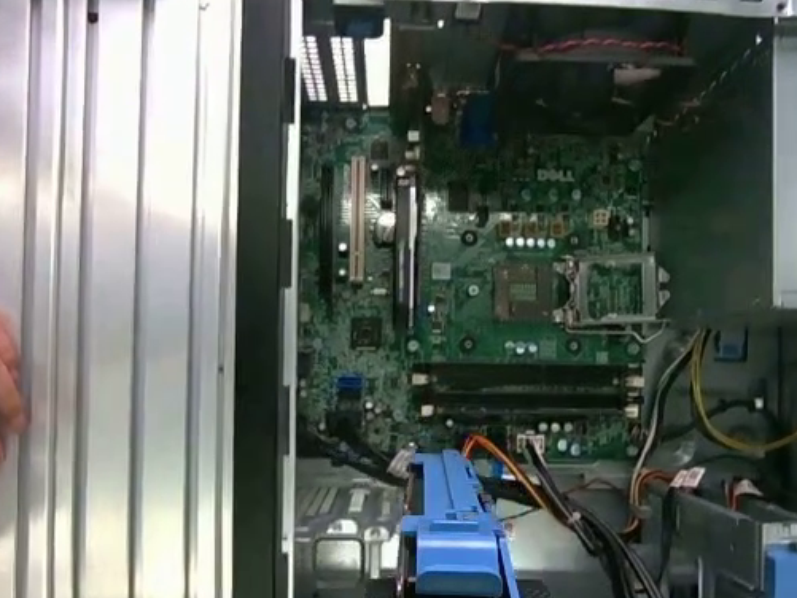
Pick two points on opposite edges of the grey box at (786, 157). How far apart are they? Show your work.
Real size ≈ 14.3 cm
Edges: (785, 27), (788, 315)
Size in pixels = sqrt((788 - 785)^2 + (315 - 27)^2) = 288 px
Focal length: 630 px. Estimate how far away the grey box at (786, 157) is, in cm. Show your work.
Depth = focal length * real size / size in pixels = 630 * 14.3 / 288 = 31.3 cm
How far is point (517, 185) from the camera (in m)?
0.45
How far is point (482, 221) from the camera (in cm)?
44.1
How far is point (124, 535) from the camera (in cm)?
45.0
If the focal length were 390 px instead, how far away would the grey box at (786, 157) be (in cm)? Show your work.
Depth = focal length * real size / size in pixels = 390 * 14.3 / 288 = 19.4 cm
